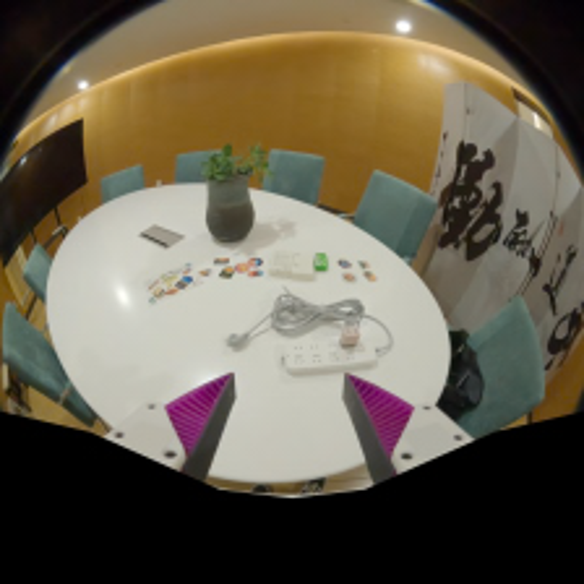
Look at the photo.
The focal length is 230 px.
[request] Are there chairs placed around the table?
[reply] Yes, there are.
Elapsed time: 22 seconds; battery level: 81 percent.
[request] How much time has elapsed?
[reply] 22 seconds
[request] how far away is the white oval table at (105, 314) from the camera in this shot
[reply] 0.580 m
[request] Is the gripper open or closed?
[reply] It is open.
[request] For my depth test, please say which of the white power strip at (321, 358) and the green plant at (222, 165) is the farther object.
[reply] the green plant
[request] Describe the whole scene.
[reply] A white table stands in a room with a warm wooden-toned wall, surrounded by teal chairs. On it are a potted green plant, a power strip with a coiled cable, and a scattering of small colourful pieces. A dark screen is on the left, and a folding screen with black calligraphy is on the right.
